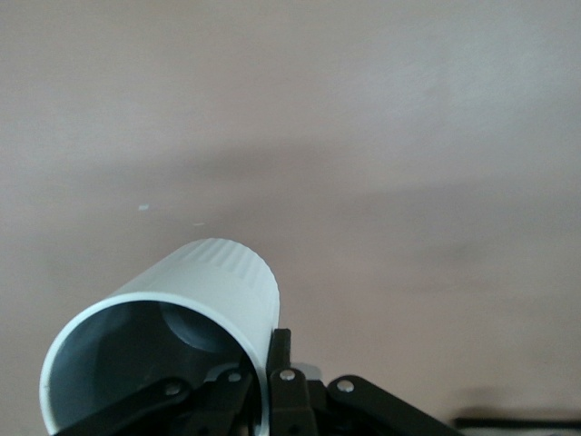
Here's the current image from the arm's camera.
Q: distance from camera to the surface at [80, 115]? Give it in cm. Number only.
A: 37.1
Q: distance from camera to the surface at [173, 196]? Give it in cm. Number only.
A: 38.3
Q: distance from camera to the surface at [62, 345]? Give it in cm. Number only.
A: 12.8
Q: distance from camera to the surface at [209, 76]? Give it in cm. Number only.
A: 34.5
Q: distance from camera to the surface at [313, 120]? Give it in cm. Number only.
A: 34.6
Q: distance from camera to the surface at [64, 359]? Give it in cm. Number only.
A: 13.3
